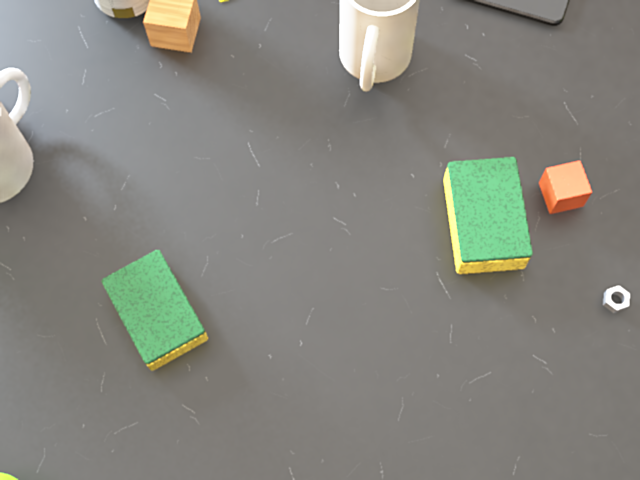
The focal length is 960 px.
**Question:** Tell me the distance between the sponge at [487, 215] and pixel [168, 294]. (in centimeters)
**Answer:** Approximately 28.2 centimeters.

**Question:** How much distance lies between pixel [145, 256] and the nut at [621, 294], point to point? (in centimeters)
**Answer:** Approximately 41.3 centimeters.

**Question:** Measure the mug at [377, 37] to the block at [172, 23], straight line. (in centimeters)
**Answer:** Approximately 20.1 centimeters.

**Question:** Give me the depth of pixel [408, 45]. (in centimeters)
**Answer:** Approximately 88.6 centimeters.

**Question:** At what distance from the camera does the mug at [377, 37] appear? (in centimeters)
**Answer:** Approximately 83.0 centimeters.

